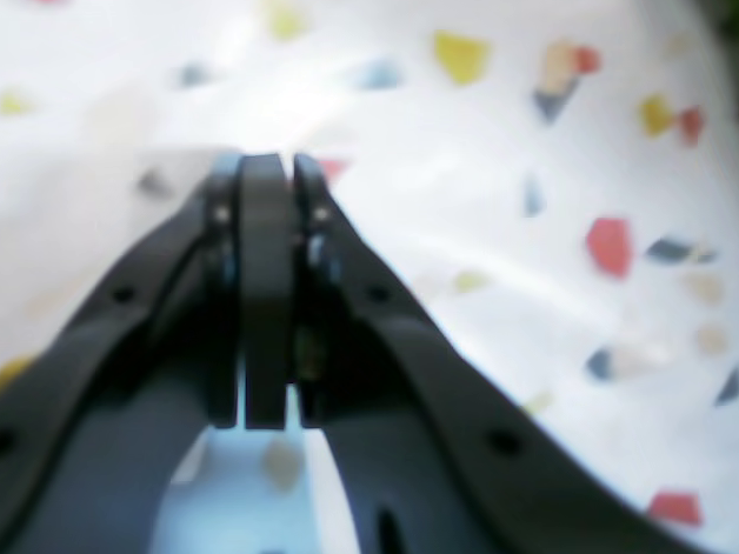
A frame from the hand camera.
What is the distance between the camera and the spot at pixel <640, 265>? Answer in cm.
15.5
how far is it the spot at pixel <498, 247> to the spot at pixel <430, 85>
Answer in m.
0.038
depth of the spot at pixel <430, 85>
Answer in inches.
5.5
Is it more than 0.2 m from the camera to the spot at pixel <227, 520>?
no
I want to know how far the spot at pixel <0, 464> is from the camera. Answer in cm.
5.9
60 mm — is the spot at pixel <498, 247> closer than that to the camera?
no
